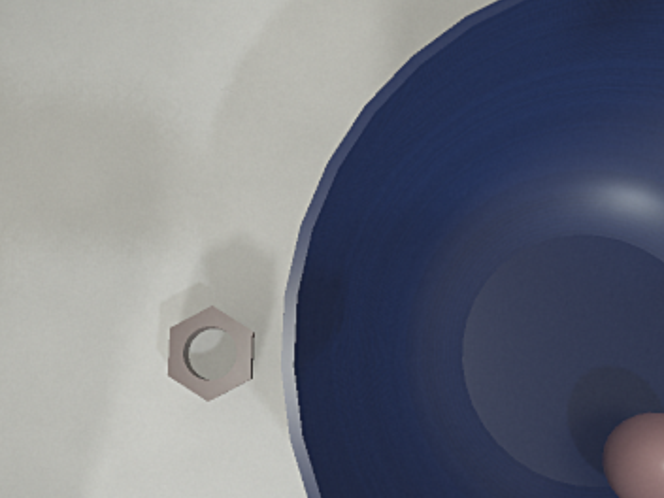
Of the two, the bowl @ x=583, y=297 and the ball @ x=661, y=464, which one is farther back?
the bowl
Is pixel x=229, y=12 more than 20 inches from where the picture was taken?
no
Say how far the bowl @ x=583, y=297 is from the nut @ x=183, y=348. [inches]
5.0 inches
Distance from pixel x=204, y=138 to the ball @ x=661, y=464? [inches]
6.6 inches
